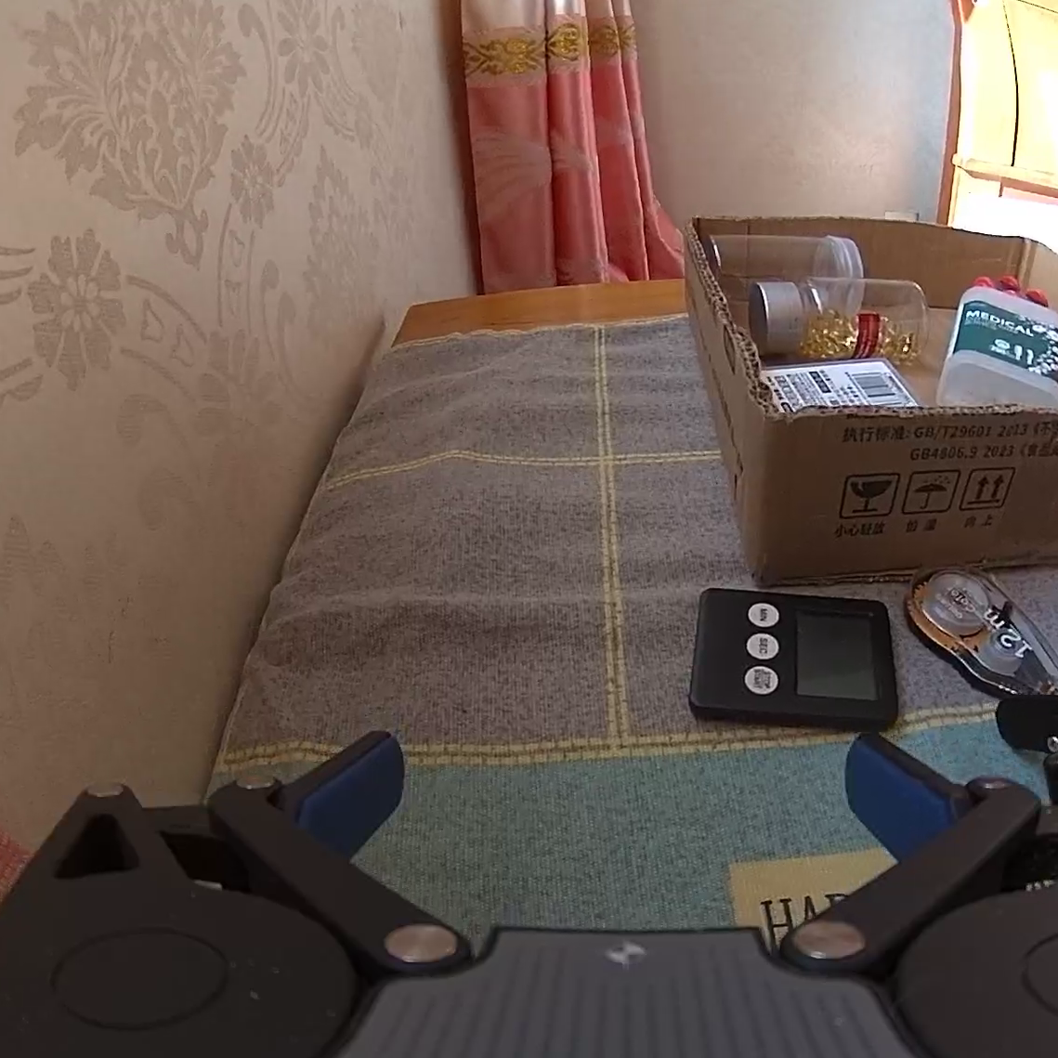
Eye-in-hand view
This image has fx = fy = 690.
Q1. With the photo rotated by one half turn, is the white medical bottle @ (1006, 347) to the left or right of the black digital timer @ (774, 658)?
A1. left

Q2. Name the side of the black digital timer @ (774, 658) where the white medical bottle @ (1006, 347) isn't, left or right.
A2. left

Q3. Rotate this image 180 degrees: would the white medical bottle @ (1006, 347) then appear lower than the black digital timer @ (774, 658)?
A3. yes

